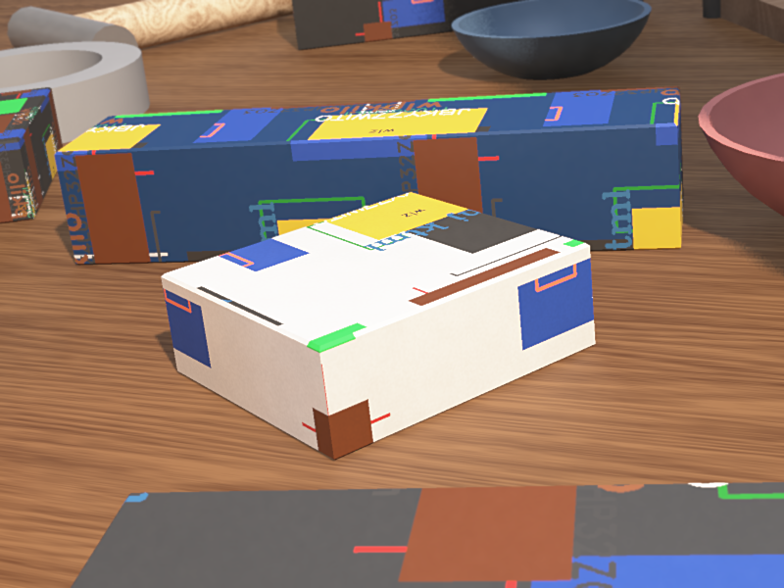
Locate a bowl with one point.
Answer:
(555, 48)

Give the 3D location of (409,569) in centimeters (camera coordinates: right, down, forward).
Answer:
(0.2, 4.0, 20.5)

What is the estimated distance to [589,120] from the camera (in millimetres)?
408

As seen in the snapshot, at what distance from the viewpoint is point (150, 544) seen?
0.720 feet

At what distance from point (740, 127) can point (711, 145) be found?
0.038m

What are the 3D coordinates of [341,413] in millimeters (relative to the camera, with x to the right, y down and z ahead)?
(-11, 26, 308)

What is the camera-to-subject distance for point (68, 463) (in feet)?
1.060

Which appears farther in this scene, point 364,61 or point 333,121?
point 364,61

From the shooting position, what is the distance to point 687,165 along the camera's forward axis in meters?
0.483

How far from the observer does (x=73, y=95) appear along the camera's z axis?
1.970ft

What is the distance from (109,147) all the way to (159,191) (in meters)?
0.021

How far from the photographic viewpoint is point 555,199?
410 millimetres

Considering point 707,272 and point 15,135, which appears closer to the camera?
point 707,272

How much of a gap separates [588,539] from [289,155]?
235mm

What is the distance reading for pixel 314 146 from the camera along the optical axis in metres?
0.419

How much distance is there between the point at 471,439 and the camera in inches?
12.33

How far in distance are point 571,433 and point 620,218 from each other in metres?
0.114

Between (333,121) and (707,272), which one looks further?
(333,121)
